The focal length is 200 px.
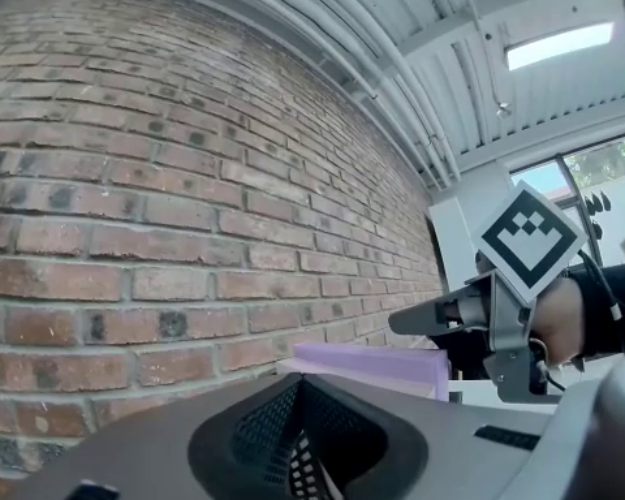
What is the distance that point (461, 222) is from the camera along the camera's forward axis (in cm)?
150.3

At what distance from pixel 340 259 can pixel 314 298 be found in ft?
0.535

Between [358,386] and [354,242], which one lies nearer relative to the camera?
[358,386]

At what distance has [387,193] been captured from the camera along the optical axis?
3.534ft

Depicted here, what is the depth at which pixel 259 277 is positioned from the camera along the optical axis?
355mm

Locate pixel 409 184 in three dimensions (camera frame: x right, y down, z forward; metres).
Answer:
(0.898, -0.626, 1.716)

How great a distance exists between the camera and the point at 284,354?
1.103ft

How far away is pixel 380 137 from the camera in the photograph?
1.527 m

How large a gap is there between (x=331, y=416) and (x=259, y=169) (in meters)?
0.474

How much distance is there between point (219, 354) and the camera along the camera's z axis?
0.259 meters

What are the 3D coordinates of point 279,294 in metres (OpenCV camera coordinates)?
(-0.065, 0.088, 0.374)

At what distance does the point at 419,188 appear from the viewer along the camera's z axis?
2143 mm

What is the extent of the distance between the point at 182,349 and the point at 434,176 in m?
3.065

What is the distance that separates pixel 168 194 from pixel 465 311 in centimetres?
41.9

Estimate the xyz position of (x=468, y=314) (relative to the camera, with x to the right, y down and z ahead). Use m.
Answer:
(0.131, 0.050, 0.134)

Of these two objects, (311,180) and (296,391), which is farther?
(311,180)

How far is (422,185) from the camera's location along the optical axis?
7.907ft

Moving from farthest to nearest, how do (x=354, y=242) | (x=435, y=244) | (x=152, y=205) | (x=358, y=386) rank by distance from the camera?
(x=435, y=244) → (x=354, y=242) → (x=152, y=205) → (x=358, y=386)

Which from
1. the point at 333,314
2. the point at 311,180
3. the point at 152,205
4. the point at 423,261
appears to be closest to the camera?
the point at 152,205

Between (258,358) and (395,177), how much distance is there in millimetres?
1458

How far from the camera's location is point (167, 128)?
30.5 centimetres

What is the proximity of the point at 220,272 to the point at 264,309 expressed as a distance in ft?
0.340

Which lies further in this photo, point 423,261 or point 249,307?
point 423,261
